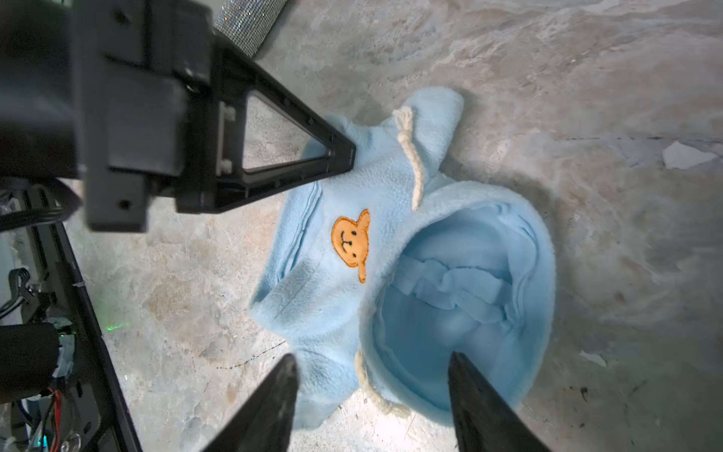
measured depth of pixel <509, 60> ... 178mm.
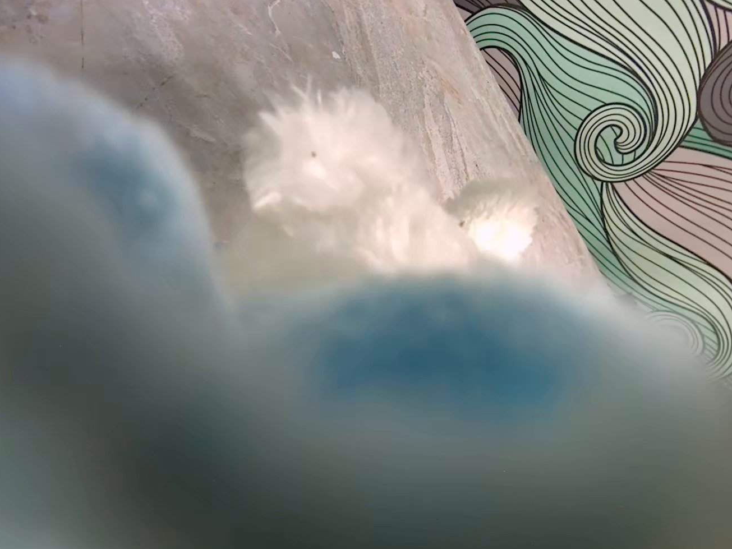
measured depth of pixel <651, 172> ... 551mm.
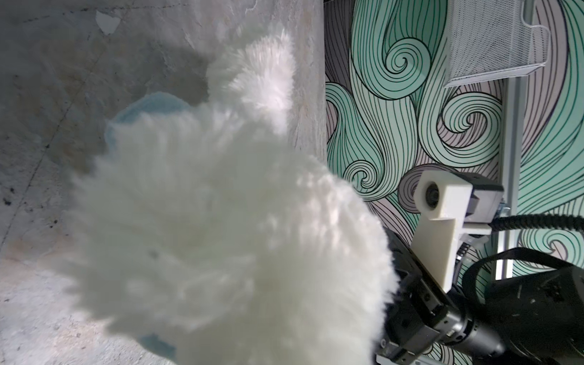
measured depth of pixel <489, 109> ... 618mm.
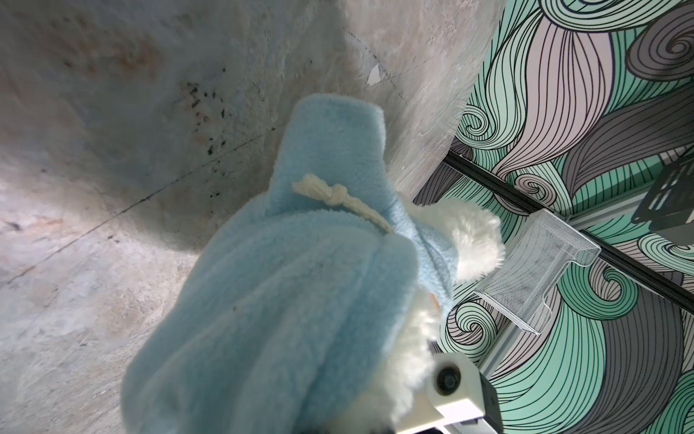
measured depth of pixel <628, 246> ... 628mm.
